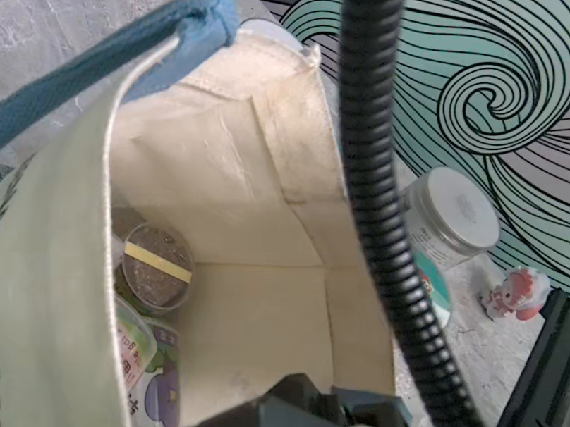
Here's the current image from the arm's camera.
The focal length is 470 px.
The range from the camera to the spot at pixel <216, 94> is 22 centimetres.
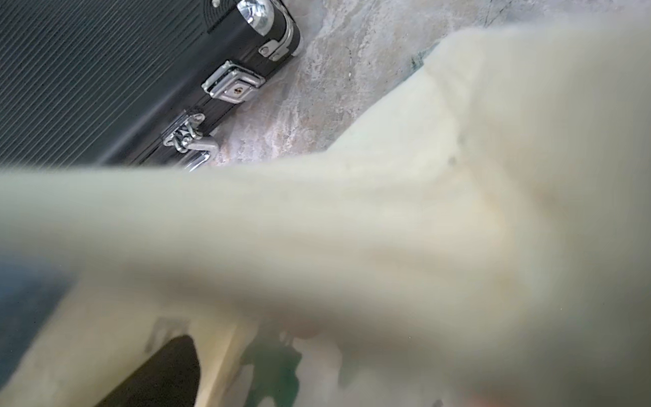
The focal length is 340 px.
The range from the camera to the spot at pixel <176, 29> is 22 centimetres.
